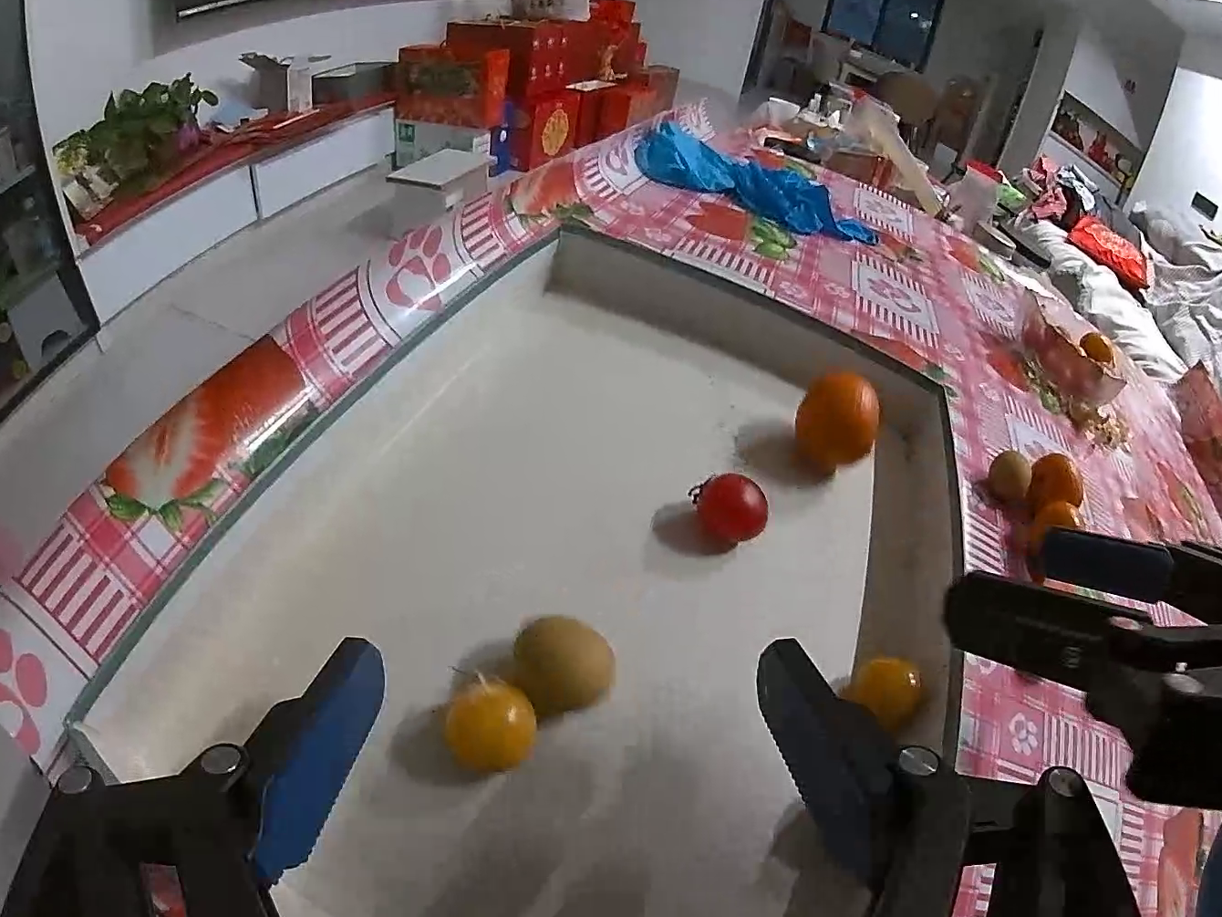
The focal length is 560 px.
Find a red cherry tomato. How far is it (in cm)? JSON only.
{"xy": [728, 501], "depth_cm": 17.8}
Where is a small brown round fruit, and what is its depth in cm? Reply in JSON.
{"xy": [561, 658], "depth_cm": 13.0}
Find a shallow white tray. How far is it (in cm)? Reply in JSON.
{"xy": [642, 889], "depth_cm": 11.9}
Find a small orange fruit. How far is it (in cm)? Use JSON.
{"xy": [834, 415], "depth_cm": 20.0}
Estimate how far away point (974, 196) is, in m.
0.675
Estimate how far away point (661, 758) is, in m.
0.142
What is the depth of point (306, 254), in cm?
126.6
